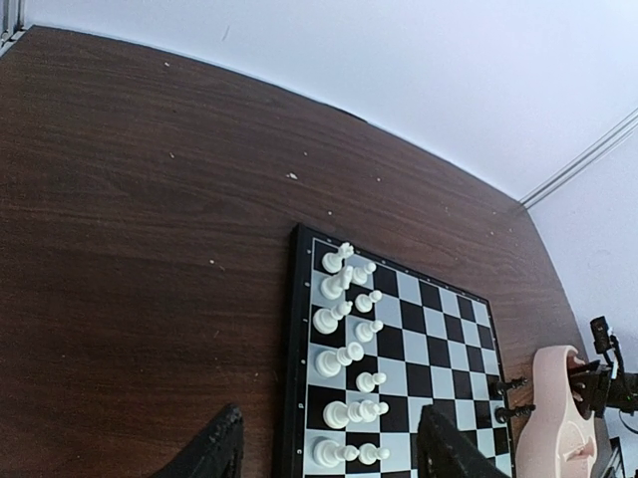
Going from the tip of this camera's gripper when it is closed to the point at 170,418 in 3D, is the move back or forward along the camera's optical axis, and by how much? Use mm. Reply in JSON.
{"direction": "forward", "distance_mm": 79}

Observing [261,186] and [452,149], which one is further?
[452,149]

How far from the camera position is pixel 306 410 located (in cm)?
20.7

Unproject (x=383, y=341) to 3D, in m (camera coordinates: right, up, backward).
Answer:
(0.047, -0.078, -0.276)

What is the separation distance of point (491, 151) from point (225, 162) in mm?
599

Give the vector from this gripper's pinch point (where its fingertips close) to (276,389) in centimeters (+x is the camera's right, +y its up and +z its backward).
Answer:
(-3.7, -4.6, -12.8)

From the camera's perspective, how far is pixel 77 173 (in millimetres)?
211

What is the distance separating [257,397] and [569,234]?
0.903 m

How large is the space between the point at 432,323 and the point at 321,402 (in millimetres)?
156

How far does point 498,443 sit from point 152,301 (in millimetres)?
358

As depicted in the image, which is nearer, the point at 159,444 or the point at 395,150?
the point at 159,444

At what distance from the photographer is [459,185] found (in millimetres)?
594

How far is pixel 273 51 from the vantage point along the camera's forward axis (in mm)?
410

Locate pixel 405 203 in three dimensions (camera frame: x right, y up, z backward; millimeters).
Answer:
(104, 61, -444)

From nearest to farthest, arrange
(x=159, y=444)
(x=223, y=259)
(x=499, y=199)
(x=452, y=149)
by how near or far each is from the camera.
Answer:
(x=159, y=444)
(x=223, y=259)
(x=452, y=149)
(x=499, y=199)

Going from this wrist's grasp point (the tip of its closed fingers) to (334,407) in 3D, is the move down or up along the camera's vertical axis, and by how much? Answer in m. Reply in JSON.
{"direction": "down", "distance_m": 0.056}

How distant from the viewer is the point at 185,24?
0.343m

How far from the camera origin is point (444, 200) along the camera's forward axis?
521 millimetres

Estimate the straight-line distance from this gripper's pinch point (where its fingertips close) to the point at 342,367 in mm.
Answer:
151

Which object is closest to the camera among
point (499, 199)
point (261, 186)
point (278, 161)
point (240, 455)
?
point (240, 455)

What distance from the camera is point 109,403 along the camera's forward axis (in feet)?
0.509

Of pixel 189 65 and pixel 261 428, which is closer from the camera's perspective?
pixel 261 428

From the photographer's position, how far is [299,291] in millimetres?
257

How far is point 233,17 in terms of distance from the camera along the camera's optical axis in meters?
0.352

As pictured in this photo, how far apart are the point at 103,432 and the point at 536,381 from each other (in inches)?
20.59

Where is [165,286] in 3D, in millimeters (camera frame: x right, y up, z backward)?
(-113, -26, -215)

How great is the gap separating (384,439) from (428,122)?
0.533 meters
